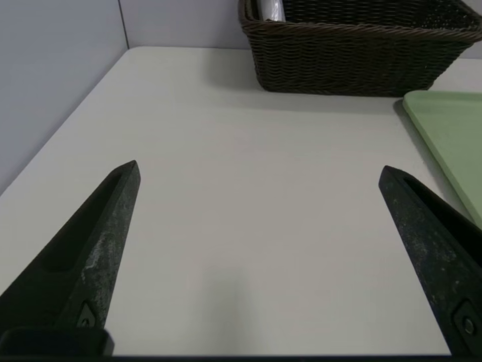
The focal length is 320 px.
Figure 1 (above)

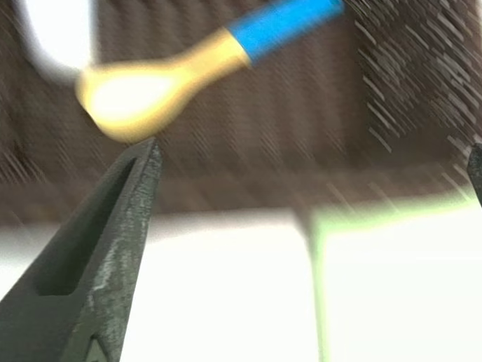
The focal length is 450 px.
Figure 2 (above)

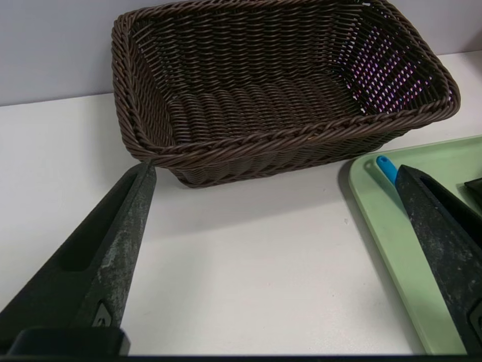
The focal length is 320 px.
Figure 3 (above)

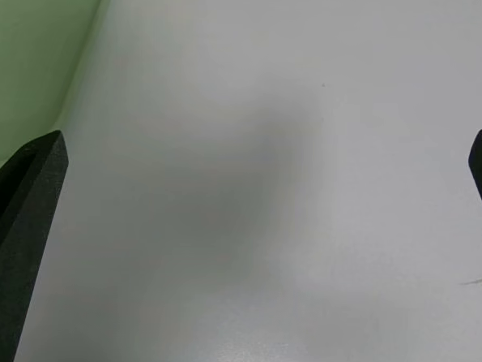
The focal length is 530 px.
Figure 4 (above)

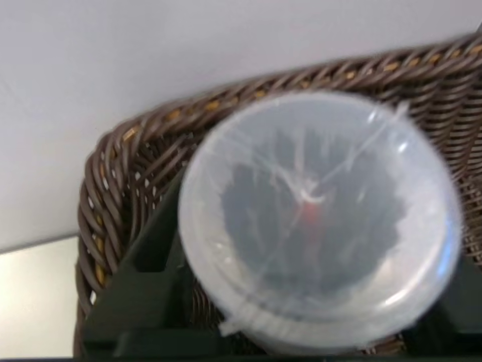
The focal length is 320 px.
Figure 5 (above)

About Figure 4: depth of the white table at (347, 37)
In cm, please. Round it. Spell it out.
twenty-five centimetres
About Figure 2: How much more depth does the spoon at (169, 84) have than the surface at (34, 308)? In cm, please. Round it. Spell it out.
twenty-three centimetres
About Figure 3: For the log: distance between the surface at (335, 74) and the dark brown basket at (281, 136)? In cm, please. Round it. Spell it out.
twenty-two centimetres
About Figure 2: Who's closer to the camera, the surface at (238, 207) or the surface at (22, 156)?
the surface at (238, 207)
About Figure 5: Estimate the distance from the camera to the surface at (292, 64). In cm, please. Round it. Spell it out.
fourteen centimetres
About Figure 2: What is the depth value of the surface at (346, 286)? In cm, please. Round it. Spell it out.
twenty-nine centimetres
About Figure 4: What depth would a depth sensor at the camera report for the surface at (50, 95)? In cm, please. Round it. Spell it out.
twenty-two centimetres
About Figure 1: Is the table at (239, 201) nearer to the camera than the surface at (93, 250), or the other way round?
the surface at (93, 250)
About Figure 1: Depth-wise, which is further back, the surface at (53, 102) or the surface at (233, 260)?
the surface at (53, 102)
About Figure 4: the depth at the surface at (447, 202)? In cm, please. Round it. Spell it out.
twenty-five centimetres
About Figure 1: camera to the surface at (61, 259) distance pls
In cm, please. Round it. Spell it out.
eight centimetres
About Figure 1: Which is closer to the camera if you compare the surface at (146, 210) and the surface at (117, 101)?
the surface at (146, 210)
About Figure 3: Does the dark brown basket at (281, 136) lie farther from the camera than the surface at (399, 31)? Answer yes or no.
no
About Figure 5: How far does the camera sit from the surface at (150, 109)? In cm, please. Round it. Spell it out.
fifteen centimetres
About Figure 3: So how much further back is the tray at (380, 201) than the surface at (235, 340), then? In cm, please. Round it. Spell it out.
seven centimetres
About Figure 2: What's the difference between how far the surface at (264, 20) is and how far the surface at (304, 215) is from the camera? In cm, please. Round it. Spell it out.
eleven centimetres
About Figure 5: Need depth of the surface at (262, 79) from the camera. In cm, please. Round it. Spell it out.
fourteen centimetres
